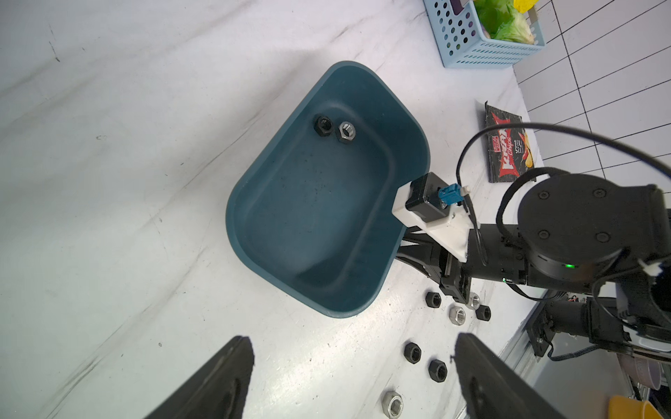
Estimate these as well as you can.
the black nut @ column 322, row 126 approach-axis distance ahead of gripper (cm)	24.9
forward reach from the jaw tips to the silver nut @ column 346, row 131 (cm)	26.5
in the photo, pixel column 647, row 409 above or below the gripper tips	below
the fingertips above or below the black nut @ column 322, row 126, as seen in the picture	below
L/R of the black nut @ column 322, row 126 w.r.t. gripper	left
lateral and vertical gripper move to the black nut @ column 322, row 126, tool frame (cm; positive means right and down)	-3.0, -4.3
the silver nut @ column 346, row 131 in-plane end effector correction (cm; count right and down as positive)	+0.1, -3.4
